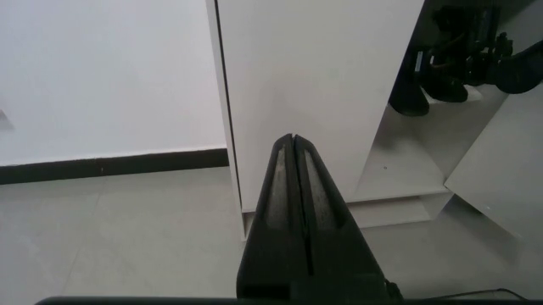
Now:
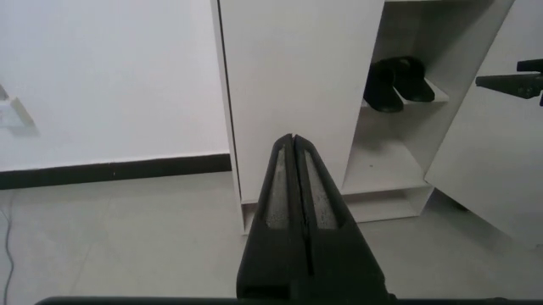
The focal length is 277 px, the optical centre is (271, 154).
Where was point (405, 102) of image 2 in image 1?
[431, 101]
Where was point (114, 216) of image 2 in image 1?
[103, 217]
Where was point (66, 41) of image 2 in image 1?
[32, 20]
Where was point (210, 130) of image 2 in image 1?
[207, 124]
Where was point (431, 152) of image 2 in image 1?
[455, 156]
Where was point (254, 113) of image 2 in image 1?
[255, 119]
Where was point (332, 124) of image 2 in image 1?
[348, 132]
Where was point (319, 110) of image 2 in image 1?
[334, 116]
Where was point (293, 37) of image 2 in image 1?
[307, 30]
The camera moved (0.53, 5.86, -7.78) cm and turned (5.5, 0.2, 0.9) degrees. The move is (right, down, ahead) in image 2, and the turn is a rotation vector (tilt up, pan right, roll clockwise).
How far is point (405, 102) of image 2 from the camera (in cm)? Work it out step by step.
In image 1: (431, 101)
Lens distortion: small
Corrected for the turn = (431, 101) rotated by (-5.5, -0.2, -0.9) degrees = (427, 126)
Parallax in y = 126 - 102 = 24 px
Pixels from centre = 126 - 154 = -28 px
Depth = (focal length * move down - pixels from centre * move ahead) / parallax = (277 * 5.86 - (-28) * (-7.78)) / 24 = (1623.22 - 217.84) / 24 = 1405.38 / 24 = 58.6 cm
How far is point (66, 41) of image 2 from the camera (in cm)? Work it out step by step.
In image 1: (32, 20)
Lens distortion: small
Corrected for the turn = (32, 20) rotated by (-5.5, -0.2, -0.9) degrees = (38, 55)
Parallax in x = 38 - 66 = -28 px
Pixels from centre = 38 - 271 = -233 px
Depth = (focal length * move right - pixels from centre * move ahead) / parallax = (277 * 0.53 - (-233) * (-7.78)) / (-28) = (146.81 - 1812.74) / (-28) = -1665.93 / (-28) = 59.5 cm
